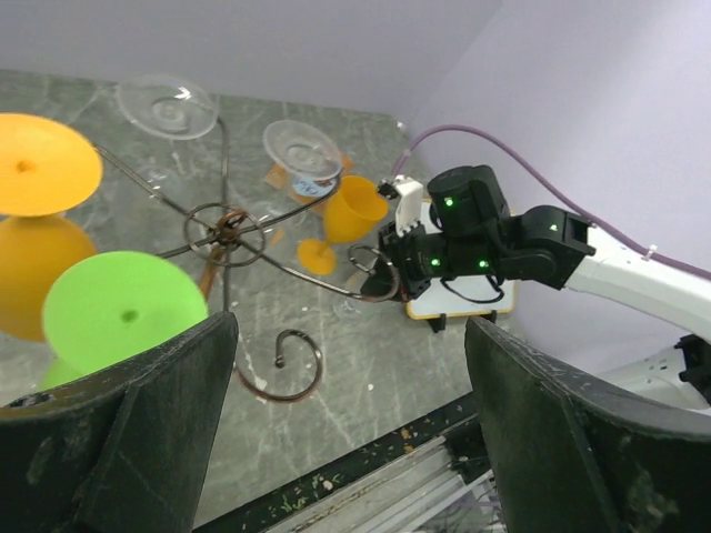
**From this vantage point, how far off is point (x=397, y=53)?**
About 94.4 cm

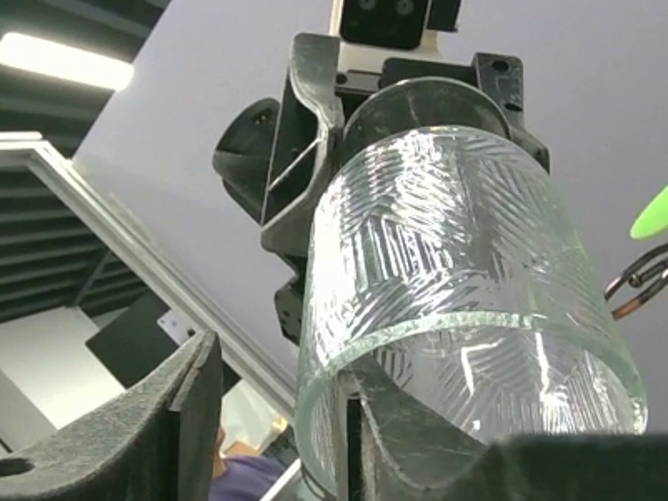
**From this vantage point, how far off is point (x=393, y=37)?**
About 31.9 cm

